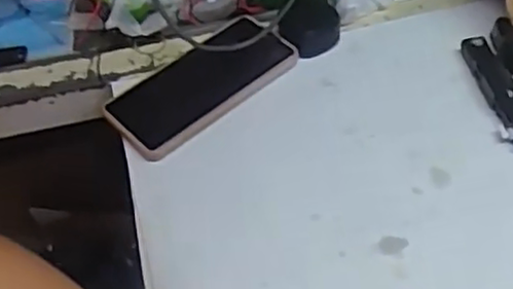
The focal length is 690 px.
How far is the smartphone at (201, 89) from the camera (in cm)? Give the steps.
Edge pixels: (124, 137), (278, 35)
True size parallel to the image plane ≈ 16.3 cm
Size in the image = √((278 - 124)² + (137 - 35)²) = 185 px
Distance from the camera = focal length × true size / size in the image = 690 × 16.3 / 185 = 60.8 cm
